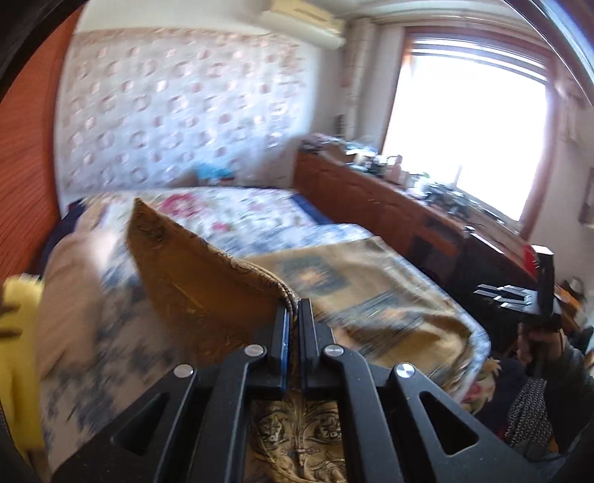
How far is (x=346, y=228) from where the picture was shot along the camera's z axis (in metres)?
0.583

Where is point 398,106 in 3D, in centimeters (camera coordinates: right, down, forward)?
(94.1, -127.4, 163.0)

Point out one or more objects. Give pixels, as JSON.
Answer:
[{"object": "gold patterned garment", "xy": [207, 286]}, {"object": "yellow plush toy", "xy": [19, 334]}]

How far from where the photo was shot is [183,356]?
198 millimetres

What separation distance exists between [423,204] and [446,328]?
122.6cm

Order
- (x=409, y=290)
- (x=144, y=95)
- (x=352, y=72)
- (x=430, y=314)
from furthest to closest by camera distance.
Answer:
1. (x=352, y=72)
2. (x=144, y=95)
3. (x=409, y=290)
4. (x=430, y=314)

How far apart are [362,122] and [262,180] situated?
117.9 cm

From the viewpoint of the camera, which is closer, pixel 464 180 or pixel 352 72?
pixel 464 180

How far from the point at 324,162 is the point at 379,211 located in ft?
2.426

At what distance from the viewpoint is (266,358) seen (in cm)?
6.9

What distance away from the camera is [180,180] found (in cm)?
182.4

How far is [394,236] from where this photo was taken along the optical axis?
1459mm

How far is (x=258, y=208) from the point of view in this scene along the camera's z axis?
4.168 feet

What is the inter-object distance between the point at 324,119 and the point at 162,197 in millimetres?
1907

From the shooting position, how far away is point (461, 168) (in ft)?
4.430

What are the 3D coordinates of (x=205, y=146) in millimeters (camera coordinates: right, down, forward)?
(-801, -892, 1792)

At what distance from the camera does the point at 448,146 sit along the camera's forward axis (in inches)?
55.50

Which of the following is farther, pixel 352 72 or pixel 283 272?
pixel 352 72
